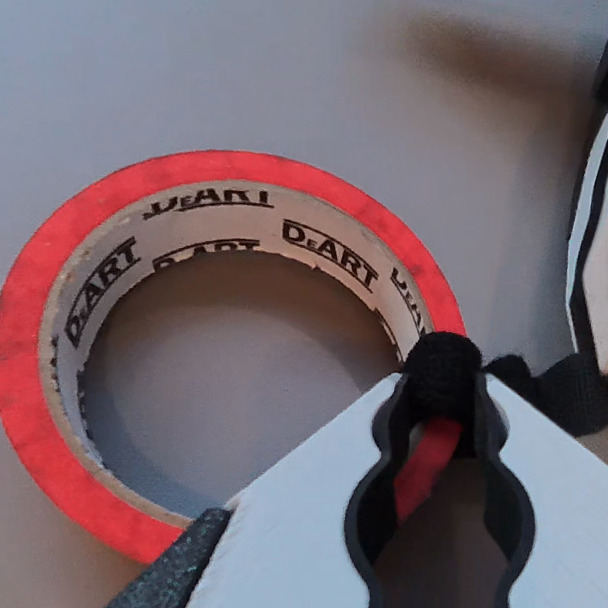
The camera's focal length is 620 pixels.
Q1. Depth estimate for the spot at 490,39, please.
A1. That's 24.8 cm.

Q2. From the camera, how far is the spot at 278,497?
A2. Roughly 9.5 cm from the viewpoint.

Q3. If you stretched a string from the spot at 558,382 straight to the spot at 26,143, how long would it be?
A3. That's roughly 15.1 cm.

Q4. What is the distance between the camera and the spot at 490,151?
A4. Approximately 22.0 cm.

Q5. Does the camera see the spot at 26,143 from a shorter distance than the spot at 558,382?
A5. No

